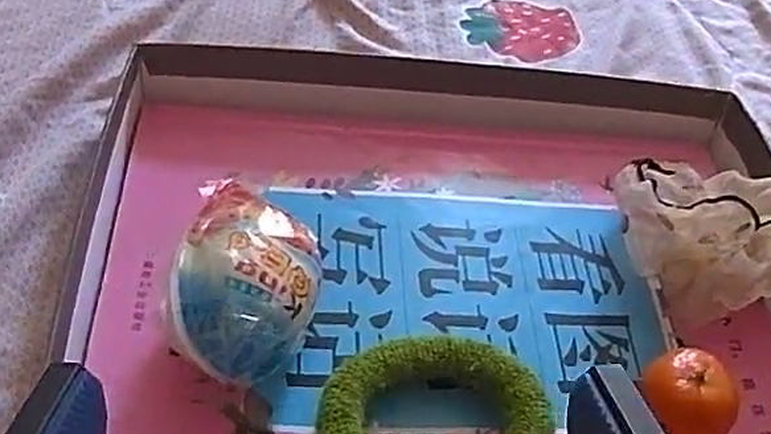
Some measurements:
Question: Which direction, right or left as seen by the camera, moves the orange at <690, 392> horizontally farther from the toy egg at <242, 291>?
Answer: right

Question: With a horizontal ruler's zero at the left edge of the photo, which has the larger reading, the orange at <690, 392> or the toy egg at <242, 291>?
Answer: the orange

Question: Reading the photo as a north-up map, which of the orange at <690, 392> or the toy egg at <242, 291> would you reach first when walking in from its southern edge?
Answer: the orange

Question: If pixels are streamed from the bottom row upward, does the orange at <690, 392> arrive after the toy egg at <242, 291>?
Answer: no

